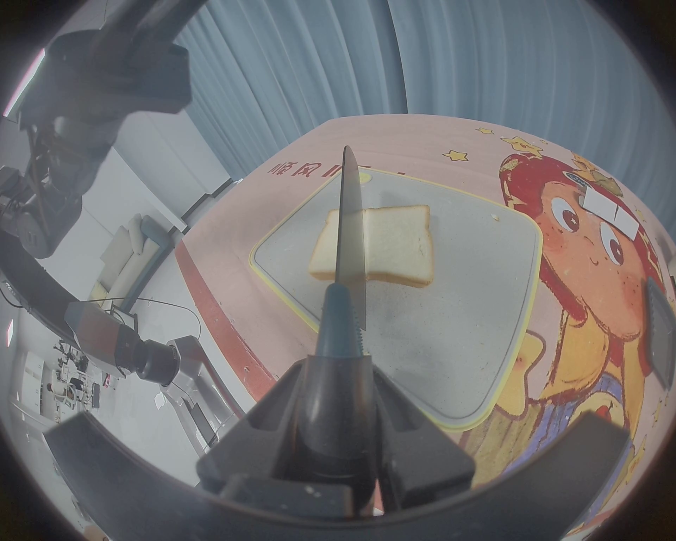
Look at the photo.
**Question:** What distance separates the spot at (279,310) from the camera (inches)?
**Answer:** 6.1 inches.

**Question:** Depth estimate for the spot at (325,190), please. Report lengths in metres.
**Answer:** 0.232 metres.

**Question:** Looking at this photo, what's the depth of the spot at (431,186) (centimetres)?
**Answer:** 18.1 centimetres.

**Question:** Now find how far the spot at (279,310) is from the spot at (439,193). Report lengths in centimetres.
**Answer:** 19.9 centimetres.

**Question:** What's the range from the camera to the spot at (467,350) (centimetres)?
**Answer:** 9.5 centimetres.

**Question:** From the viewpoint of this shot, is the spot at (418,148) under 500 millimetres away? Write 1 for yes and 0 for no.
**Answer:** 1

